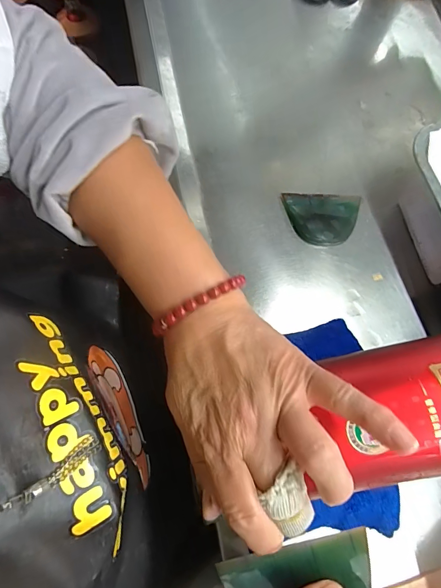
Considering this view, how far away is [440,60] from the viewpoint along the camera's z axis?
1.846ft

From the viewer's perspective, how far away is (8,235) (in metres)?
0.743

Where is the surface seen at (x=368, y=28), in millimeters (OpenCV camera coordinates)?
(219, -391, 550)

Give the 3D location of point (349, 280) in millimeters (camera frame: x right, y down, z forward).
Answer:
(131, -12, 367)

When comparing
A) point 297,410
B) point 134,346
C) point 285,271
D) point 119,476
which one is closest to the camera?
point 297,410

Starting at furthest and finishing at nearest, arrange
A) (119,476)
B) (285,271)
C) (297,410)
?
1. (285,271)
2. (119,476)
3. (297,410)

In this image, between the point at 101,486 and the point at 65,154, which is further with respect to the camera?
the point at 65,154

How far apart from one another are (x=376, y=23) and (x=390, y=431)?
0.619m

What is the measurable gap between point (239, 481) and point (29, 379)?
118mm

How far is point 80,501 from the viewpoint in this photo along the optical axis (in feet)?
0.588

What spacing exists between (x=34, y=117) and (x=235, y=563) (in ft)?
0.953

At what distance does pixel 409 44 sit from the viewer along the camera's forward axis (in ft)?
1.836

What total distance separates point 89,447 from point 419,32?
69.7 cm

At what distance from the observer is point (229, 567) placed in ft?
0.697

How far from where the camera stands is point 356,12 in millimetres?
535

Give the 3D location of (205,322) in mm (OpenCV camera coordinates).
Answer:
(-9, 17, 212)

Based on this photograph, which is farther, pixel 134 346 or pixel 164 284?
pixel 134 346

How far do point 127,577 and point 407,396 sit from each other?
0.197m

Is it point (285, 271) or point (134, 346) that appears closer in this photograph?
point (285, 271)

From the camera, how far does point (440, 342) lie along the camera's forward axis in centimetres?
22.6

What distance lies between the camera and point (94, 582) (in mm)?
160

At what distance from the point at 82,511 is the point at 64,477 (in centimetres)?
1.9

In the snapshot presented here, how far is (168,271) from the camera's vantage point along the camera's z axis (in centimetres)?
21.7
